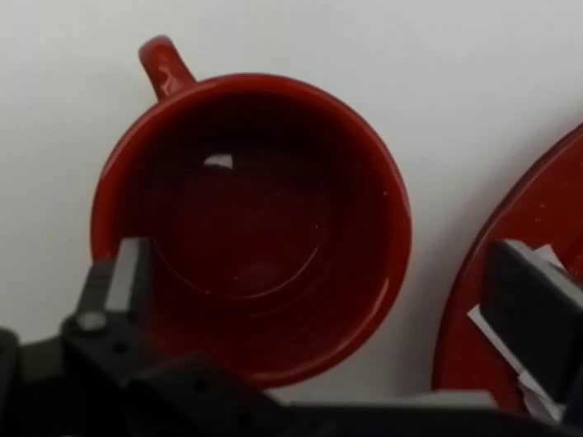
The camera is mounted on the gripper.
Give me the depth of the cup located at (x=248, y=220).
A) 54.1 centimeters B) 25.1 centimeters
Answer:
B)
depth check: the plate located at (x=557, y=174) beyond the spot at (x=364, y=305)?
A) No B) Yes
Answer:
B)
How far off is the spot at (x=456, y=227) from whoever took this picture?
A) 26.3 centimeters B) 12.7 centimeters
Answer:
A)
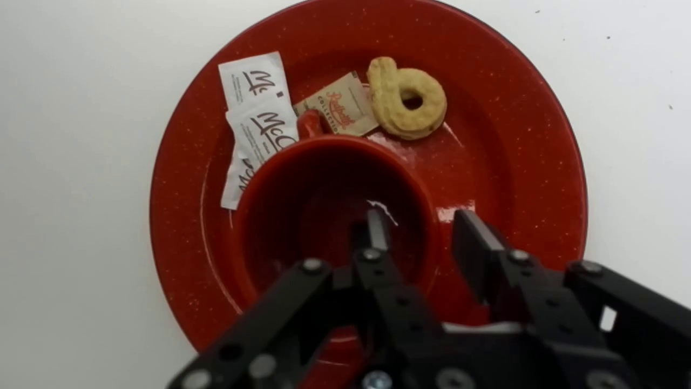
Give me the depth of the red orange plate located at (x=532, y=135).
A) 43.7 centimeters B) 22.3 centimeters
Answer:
B)
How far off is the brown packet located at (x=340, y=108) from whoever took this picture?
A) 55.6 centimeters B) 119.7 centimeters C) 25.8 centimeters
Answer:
C)
